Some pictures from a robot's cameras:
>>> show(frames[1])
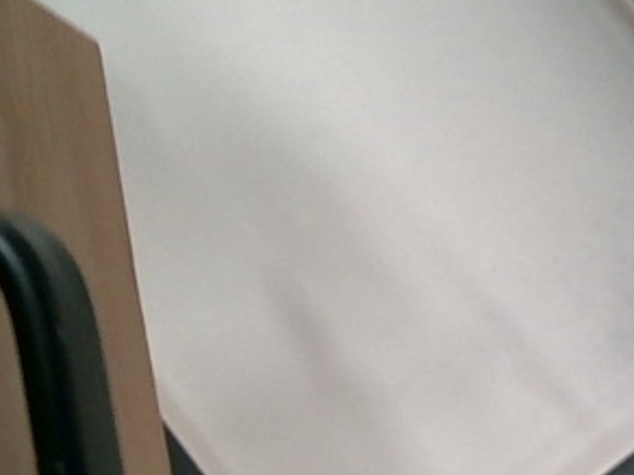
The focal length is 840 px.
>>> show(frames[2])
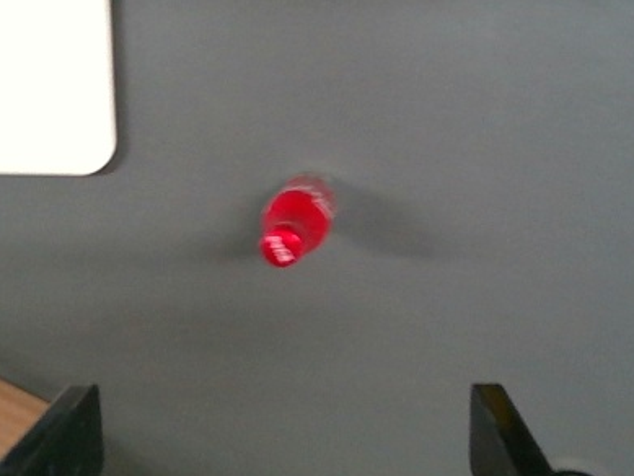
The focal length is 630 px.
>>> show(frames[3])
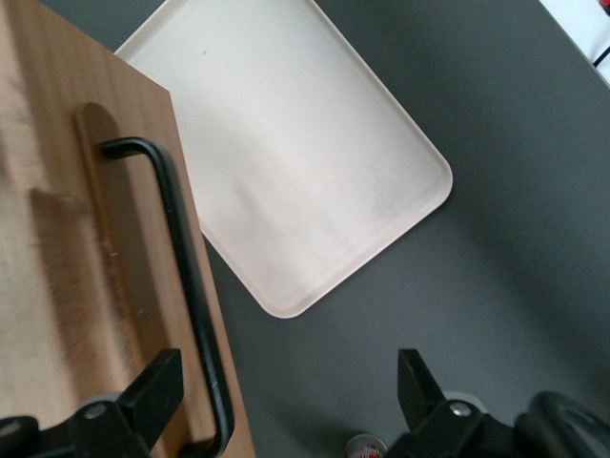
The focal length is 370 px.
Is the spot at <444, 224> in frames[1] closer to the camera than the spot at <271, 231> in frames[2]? yep
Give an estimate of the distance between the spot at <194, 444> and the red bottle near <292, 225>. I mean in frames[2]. 35.1 centimetres
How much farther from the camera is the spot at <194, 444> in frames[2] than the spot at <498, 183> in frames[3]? 28.3 centimetres
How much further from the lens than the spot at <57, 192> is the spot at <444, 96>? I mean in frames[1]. 13.6 centimetres
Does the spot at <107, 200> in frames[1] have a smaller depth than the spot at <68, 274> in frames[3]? nope
